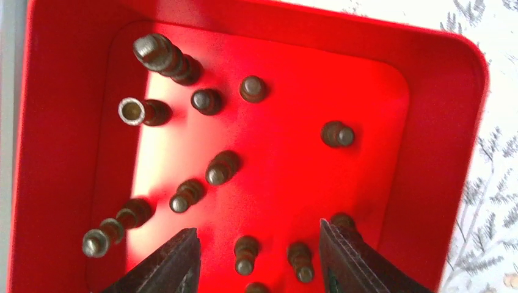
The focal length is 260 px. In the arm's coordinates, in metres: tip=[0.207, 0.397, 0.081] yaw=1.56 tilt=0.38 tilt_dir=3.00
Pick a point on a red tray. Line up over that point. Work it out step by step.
Red tray: pixel (391, 77)
Where the gripper would land: (261, 196)
Gap right in the picture ≈ 0.079 m
Gap up in the picture ≈ 0.072 m
Picture right, in the arm's axes = (cos(yaw), sin(yaw)) = (cos(1.56), sin(1.56)) = (0.011, 1.000)
Picture up, in the arm's axes = (-sin(yaw), cos(yaw)) = (-1.000, 0.011)
Move = gap right × picture right + gap up × picture up = 0.079 × (0.011, 1.000) + 0.072 × (-1.000, 0.011) = (-0.071, 0.080) m
Goal = tip + move = (0.207, 0.397) + (-0.071, 0.080) = (0.136, 0.477) m
Length of the move = √((-0.071)² + 0.080²) = 0.107 m
Lined up before moving (within 0.02 m)? 0.107 ≥ 0.02, so no
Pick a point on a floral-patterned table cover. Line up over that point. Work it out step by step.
Floral-patterned table cover: pixel (481, 265)
Where the gripper would land: (261, 196)
Gap right in the picture ≈ 0.145 m
Gap up in the picture ≈ -0.050 m
Picture right, in the arm's axes = (cos(yaw), sin(yaw)) = (cos(1.56), sin(1.56)) = (0.011, 1.000)
Picture up, in the arm's axes = (-sin(yaw), cos(yaw)) = (-1.000, 0.011)
Move = gap right × picture right + gap up × picture up = 0.145 × (0.011, 1.000) + (-0.050) × (-1.000, 0.011) = (0.052, 0.144) m
Goal = tip + move = (0.207, 0.397) + (0.052, 0.144) = (0.259, 0.541) m
Length of the move = √(0.052² + 0.144²) = 0.153 m
Lined up before moving (within 0.02 m)? 0.153 ≥ 0.02, so no
